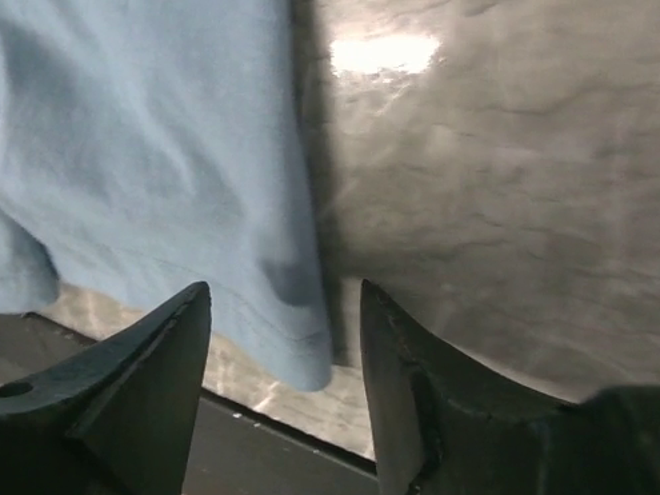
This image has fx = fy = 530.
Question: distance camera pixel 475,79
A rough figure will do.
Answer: around 4 in

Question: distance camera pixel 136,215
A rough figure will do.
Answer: around 7 in

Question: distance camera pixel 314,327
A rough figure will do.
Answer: around 6 in

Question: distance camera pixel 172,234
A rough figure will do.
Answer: around 7 in

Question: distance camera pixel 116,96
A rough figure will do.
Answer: around 6 in

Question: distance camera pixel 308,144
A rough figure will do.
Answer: around 5 in

